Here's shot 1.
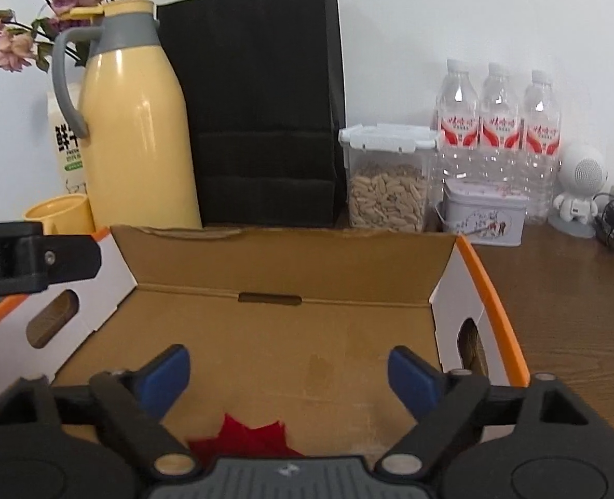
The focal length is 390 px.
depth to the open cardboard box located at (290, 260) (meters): 0.329
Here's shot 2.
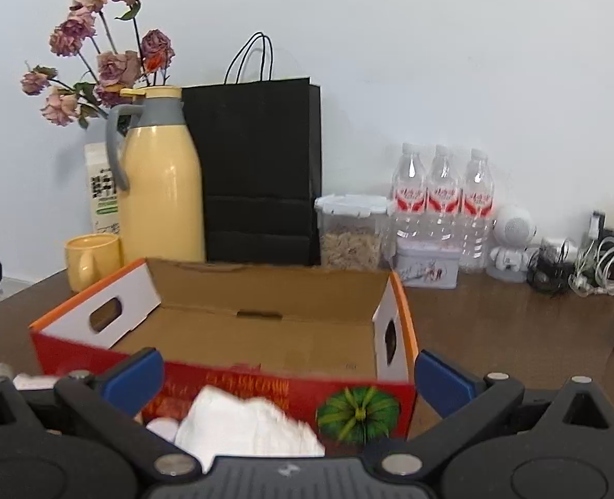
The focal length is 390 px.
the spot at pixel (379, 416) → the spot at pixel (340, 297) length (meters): 0.228
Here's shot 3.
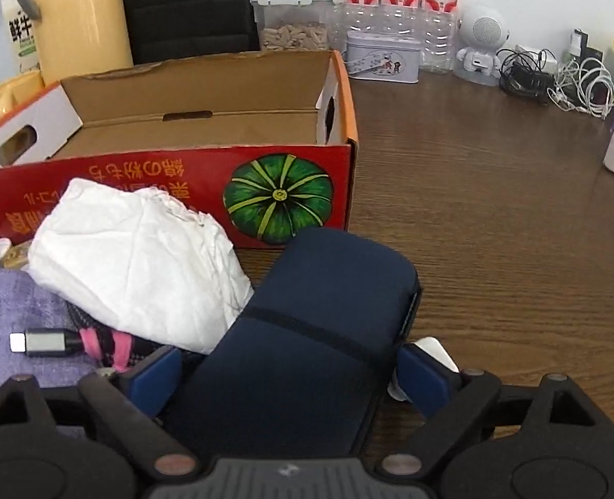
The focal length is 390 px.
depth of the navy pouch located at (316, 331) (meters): 0.147
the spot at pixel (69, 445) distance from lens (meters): 0.051
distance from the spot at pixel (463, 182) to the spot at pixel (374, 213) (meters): 0.096
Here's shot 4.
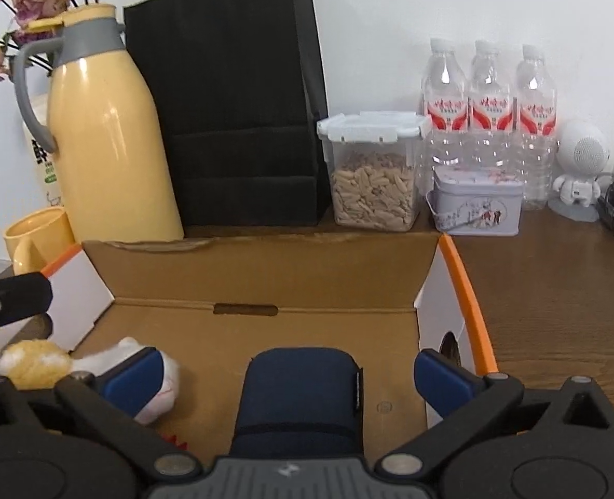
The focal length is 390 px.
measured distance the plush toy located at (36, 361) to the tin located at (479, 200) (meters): 0.435
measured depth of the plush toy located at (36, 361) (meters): 0.181
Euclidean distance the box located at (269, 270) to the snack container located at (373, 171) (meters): 0.182
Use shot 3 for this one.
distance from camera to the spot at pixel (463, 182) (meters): 0.297
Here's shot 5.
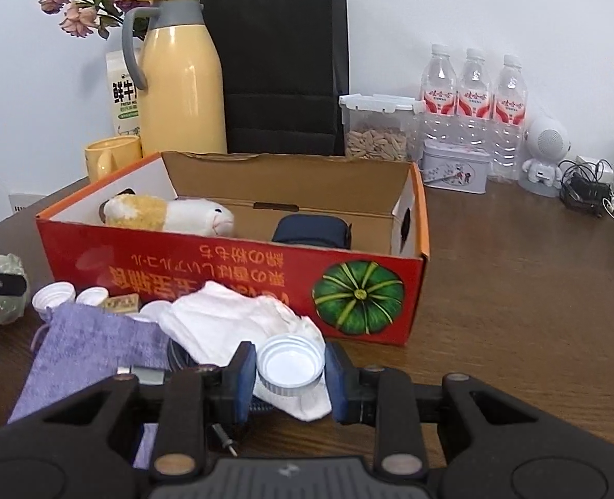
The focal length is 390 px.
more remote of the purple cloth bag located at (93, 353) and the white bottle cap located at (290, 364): purple cloth bag
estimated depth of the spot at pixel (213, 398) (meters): 0.090
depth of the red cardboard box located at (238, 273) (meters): 0.256
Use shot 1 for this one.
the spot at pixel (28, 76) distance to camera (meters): 0.637
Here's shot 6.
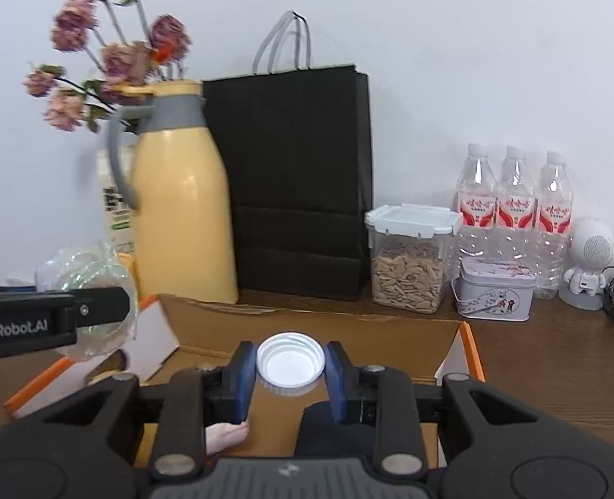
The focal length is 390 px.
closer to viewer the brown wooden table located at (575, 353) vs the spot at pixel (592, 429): spot at pixel (592, 429)
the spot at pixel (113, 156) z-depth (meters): 0.398
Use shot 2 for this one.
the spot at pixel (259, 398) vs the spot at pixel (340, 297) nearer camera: spot at pixel (259, 398)
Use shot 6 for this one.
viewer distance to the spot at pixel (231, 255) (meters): 0.527
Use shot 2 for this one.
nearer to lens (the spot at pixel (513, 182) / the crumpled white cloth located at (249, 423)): crumpled white cloth located at (249, 423)
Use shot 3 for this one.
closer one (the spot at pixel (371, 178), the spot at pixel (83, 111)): spot at pixel (371, 178)
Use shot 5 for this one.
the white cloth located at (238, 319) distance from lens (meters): 0.230
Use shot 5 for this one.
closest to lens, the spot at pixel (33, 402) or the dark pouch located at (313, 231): spot at pixel (33, 402)
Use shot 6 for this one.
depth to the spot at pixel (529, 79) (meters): 0.479
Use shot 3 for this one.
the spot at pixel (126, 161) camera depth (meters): 0.188
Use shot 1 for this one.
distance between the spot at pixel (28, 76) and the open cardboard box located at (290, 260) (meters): 0.788
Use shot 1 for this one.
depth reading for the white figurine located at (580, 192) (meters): 0.456
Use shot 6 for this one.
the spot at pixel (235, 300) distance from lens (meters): 0.542
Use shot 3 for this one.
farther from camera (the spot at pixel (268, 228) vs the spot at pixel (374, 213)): spot at pixel (374, 213)
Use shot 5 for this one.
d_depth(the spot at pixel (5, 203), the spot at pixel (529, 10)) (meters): 0.649
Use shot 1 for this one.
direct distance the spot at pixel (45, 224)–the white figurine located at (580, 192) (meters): 0.707
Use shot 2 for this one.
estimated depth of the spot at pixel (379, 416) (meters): 0.246
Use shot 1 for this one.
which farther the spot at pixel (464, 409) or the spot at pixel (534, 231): spot at pixel (534, 231)
